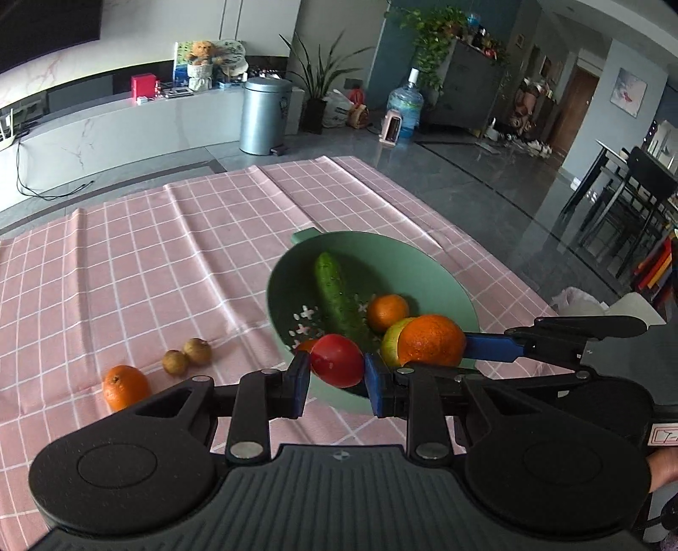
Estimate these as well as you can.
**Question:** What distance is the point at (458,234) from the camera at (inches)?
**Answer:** 21.6 in

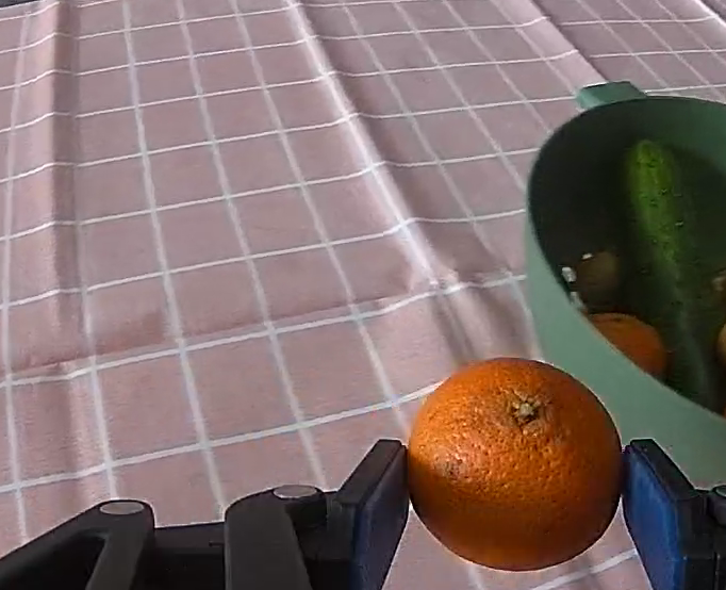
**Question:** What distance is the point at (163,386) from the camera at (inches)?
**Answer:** 12.5 in

